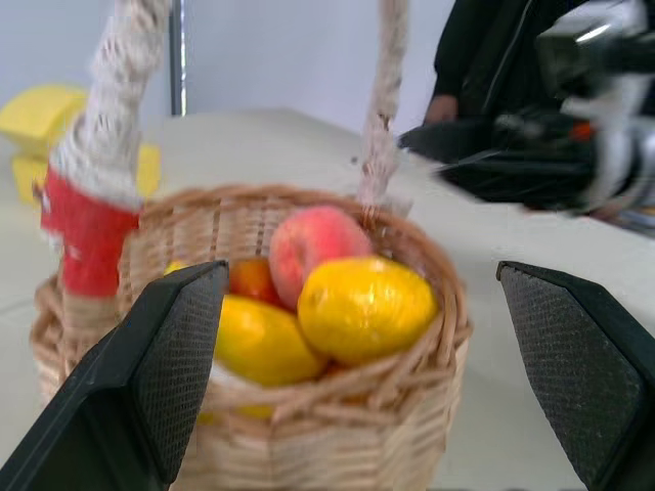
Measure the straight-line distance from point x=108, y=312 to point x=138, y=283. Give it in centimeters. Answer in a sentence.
Measured point to point, point x=108, y=312 and point x=138, y=283 are 12.6 centimeters apart.
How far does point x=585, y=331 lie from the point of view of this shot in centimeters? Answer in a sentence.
The camera is separated from point x=585, y=331 by 6.9 centimeters.
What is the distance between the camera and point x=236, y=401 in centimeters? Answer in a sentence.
In this image, the depth of point x=236, y=401 is roughly 11.7 centimeters.
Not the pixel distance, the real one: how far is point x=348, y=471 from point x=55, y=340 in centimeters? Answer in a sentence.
Point x=348, y=471 and point x=55, y=340 are 11.3 centimeters apart.
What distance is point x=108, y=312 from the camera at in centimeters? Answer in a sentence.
The scene depth at point x=108, y=312 is 12.7 centimeters.
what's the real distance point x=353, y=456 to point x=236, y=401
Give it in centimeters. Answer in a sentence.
The 3D distance between point x=353, y=456 and point x=236, y=401 comes to 4.9 centimeters.
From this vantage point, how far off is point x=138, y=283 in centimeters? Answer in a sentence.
Looking through the camera, point x=138, y=283 is about 24.5 centimeters away.
